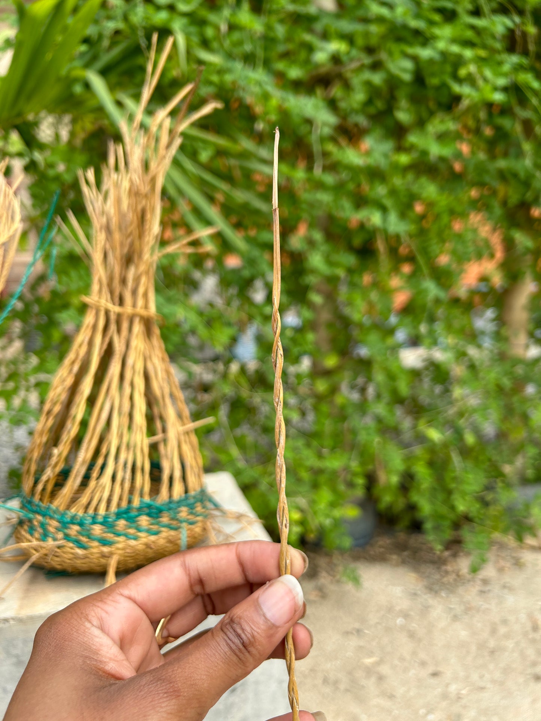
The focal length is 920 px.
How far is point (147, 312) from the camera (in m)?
0.858
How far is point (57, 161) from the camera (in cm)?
116.9
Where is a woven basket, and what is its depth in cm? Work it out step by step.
Position in the image: (119, 378)
Edges: (101, 570), (155, 36)
Apparent span = √((155 - 101)² + (570 - 36)²) = 537 px
Real span ≈ 50.0 cm
Distance = focal length · real span / apparent span = 920 · 50.0 / 537 = 85.7 cm
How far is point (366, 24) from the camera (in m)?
1.268
